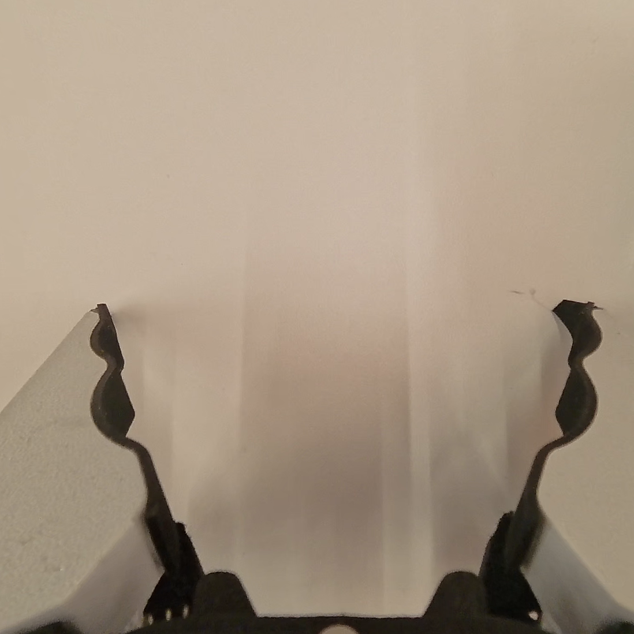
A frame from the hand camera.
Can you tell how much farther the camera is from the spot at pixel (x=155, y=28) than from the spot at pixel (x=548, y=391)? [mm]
approximately 36 millimetres
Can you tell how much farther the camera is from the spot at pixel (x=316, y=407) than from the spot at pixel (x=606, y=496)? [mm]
approximately 70 millimetres
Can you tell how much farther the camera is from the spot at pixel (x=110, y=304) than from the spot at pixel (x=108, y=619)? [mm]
approximately 86 millimetres
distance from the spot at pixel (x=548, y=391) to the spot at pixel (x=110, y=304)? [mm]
approximately 136 millimetres
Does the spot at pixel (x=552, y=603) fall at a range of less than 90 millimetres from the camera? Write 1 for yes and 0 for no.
1
